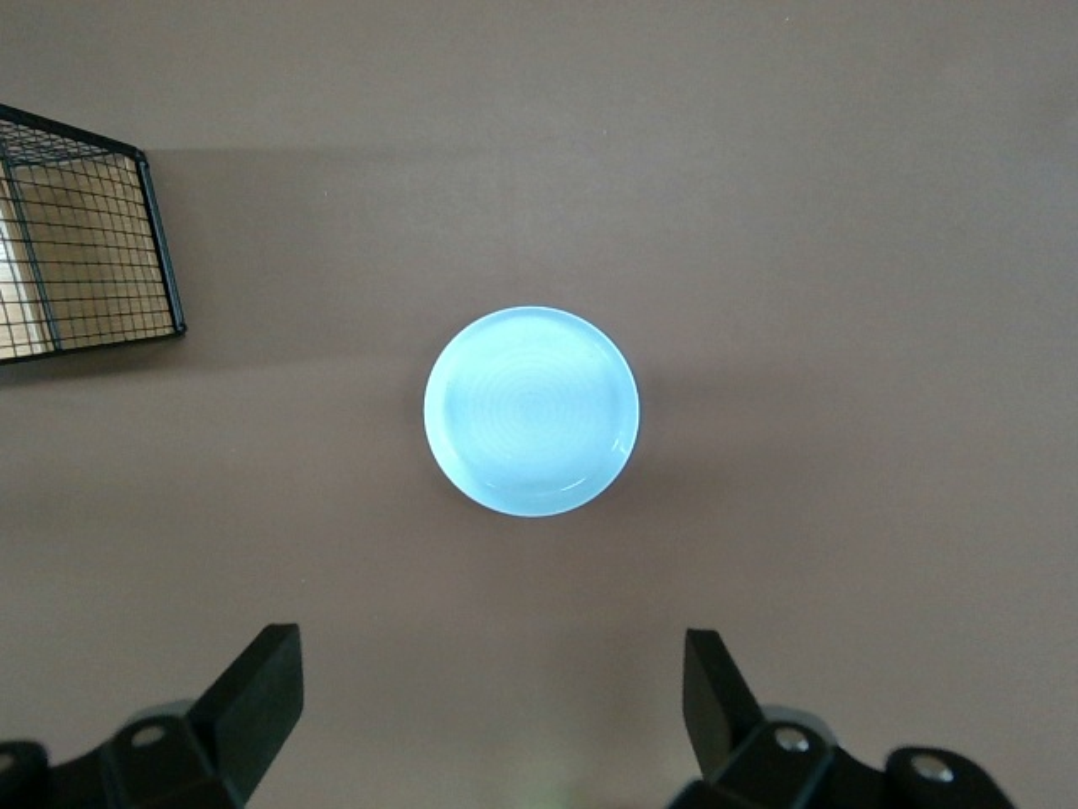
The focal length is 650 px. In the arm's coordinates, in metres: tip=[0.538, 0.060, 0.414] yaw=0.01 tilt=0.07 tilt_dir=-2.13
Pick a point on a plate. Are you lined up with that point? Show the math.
Plate: pixel (529, 403)
Spot straight below the gripper: (545, 391)
Offset right in the image ≈ -0.014 m
Offset up in the image ≈ -0.011 m
Image right, in the arm's axes = (cos(yaw), sin(yaw)) = (cos(0.01), sin(0.01)) = (1.000, 0.010)
Image up, in the arm's axes = (-sin(yaw), cos(yaw)) = (-0.010, 1.000)
Move = offset right × image right + offset up × image up = -0.014 × (1.000, 0.010) + (-0.011) × (-0.010, 1.000) = (-0.014, -0.011) m
Goal = tip + move = (0.538, 0.060) + (-0.014, -0.011) = (0.524, 0.049) m
Length of the move = √((-0.014)² + (-0.011)²) = 0.018 m
Lined up (within 0.02 m)? 0.018 < 0.02, so yes
